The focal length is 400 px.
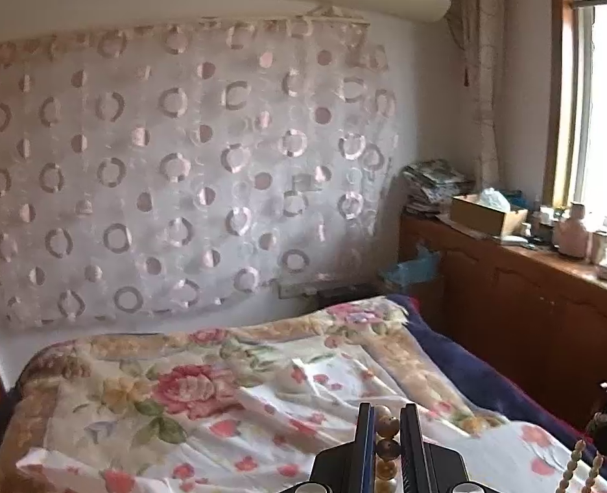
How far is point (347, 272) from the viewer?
89.09 inches

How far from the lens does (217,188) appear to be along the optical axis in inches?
77.47

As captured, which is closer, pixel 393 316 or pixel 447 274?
pixel 393 316

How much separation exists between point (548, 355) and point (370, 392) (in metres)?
0.878

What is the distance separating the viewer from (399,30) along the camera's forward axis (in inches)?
80.67

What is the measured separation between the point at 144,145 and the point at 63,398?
1243 millimetres

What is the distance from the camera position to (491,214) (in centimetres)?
168.3

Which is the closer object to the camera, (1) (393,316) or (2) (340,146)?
(1) (393,316)

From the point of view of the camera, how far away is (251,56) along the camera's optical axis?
1.850 metres

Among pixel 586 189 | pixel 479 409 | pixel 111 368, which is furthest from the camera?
pixel 586 189

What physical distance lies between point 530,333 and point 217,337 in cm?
124.5

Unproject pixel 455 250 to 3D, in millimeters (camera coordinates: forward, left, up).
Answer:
(1882, -749, -9)

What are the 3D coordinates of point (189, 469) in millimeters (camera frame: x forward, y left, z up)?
(745, 270, -460)

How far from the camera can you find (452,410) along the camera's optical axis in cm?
89.7

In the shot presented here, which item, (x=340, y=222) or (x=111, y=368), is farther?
(x=340, y=222)

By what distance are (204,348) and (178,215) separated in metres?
0.866

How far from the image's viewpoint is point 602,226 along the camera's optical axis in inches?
57.22

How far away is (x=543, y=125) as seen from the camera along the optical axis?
172.4 centimetres

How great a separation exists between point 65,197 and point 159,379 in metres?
1.170

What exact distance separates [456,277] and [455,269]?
0.132ft

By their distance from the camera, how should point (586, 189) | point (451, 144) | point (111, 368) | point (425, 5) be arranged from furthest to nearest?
point (451, 144), point (425, 5), point (586, 189), point (111, 368)

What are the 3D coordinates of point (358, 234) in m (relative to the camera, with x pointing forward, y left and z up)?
(2.237, -0.309, 0.068)

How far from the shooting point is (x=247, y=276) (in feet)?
6.957
